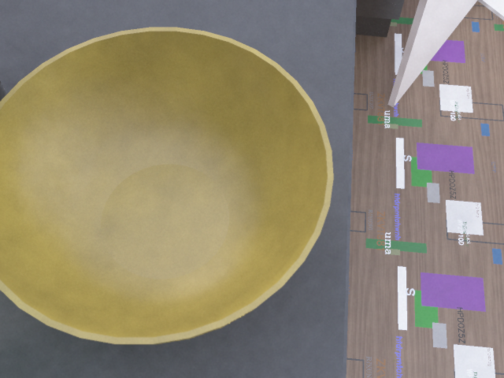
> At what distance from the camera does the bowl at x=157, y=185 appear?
15.6 in
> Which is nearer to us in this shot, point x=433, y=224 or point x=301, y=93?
point x=301, y=93
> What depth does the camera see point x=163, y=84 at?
15.6 in
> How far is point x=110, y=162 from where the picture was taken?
15.7 in
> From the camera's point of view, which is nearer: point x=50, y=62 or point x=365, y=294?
point x=50, y=62
